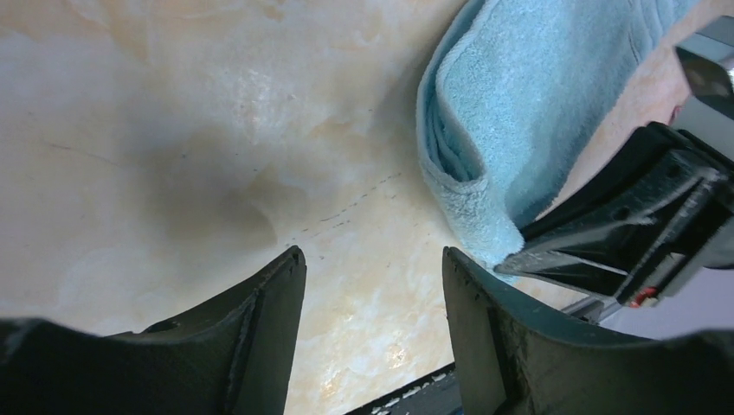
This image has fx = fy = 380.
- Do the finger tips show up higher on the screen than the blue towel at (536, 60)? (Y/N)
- N.
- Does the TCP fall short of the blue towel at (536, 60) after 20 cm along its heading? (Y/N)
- N.
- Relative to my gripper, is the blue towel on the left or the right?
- From what I can see, right.
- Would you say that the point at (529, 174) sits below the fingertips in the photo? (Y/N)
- N.
